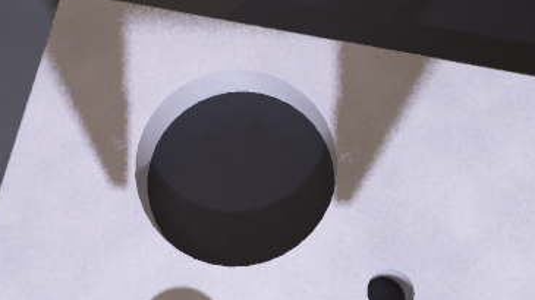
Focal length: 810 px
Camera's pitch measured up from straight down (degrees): 15
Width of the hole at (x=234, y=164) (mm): 53
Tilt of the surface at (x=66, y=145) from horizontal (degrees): 0
